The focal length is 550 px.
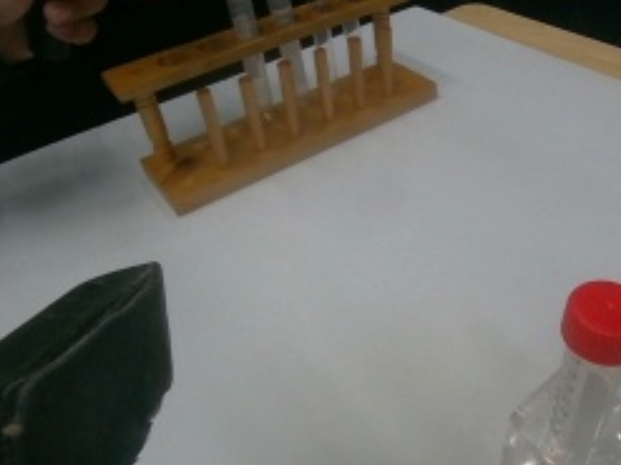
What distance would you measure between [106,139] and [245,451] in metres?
0.33

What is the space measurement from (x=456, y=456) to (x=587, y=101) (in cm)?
33.3

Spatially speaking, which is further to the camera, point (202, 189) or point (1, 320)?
point (202, 189)

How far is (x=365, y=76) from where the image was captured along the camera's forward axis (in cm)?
47.8

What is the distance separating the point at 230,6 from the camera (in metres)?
0.39

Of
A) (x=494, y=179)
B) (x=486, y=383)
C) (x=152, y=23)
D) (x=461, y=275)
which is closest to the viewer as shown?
(x=486, y=383)

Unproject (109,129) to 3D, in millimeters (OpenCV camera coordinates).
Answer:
(-173, -89, 505)

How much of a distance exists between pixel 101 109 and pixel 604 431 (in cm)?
120.7

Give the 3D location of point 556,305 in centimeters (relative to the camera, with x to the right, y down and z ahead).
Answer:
(13.5, 4.0, 28.4)

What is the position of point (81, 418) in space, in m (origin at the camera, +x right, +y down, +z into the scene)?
(-0.027, 0.022, 0.067)

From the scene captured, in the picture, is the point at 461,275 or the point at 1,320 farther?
the point at 1,320

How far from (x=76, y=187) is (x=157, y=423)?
0.24 m

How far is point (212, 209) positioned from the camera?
15.57 inches

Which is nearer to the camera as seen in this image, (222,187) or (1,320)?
(1,320)

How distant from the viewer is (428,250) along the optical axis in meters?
0.33

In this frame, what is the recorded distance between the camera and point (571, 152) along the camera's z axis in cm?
38.4

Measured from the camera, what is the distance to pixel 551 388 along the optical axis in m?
0.17

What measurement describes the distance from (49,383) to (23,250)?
0.37m

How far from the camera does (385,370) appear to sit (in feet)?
0.89

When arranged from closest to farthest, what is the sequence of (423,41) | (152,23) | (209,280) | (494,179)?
(209,280)
(494,179)
(423,41)
(152,23)

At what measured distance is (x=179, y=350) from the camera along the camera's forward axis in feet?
1.00

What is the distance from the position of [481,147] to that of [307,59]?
9.20 inches

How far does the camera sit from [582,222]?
0.33 meters
